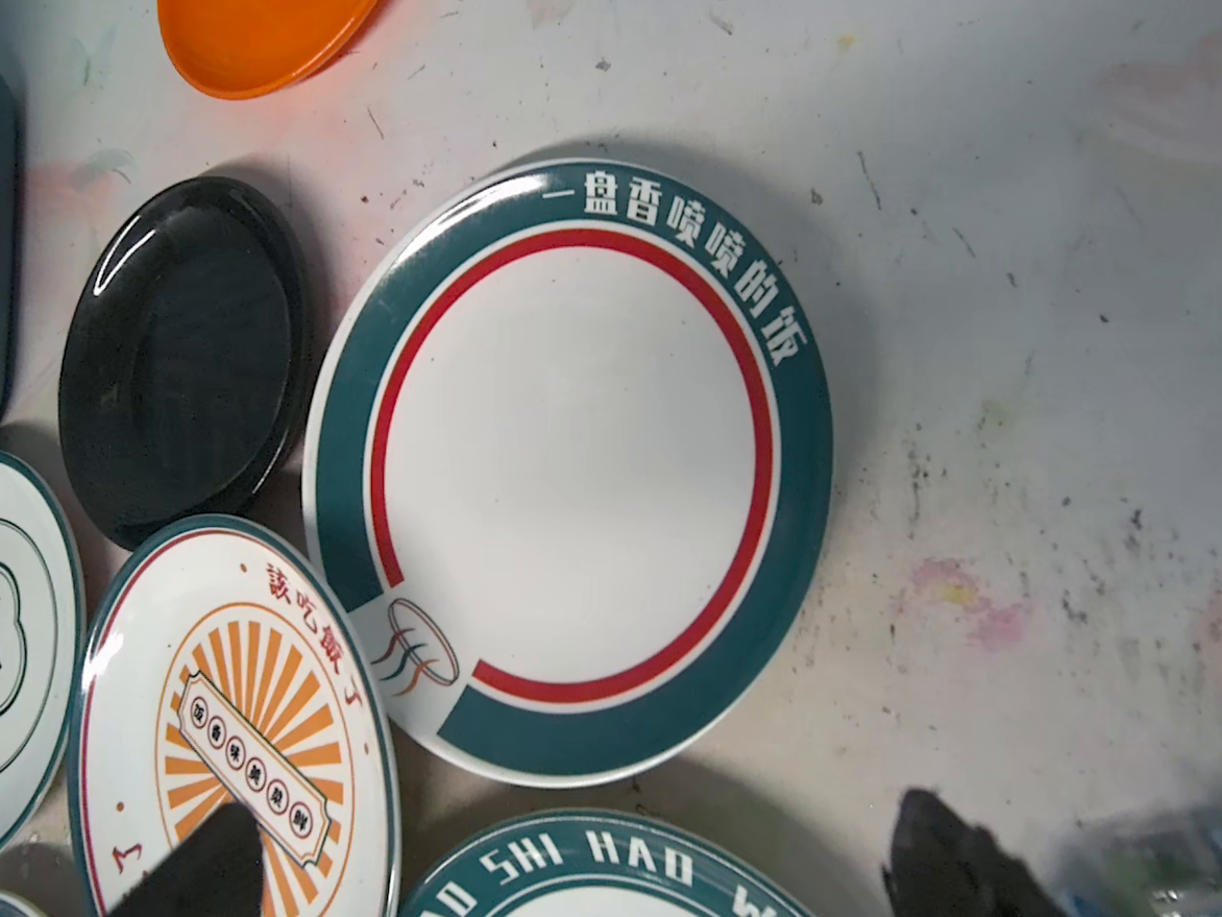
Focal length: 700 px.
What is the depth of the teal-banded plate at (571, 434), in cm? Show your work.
Physical span ≈ 17.9 cm
Edges: (449, 205), (701, 731)
Apparent span = sqrt((701 - 449)^2 + (731 - 205)^2) = 583 px
Depth = focal length * physical span / apparent span = 700 * 17.9 / 583 = 21.5 cm
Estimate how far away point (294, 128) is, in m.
0.312
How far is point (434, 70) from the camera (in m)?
0.284
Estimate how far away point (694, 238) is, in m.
0.212
